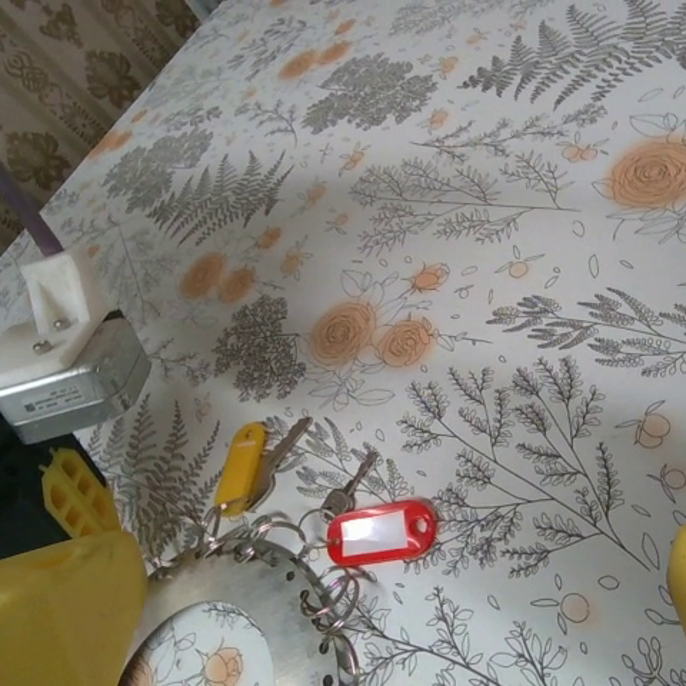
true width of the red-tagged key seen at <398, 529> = 0.021m
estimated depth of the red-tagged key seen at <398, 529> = 0.224m
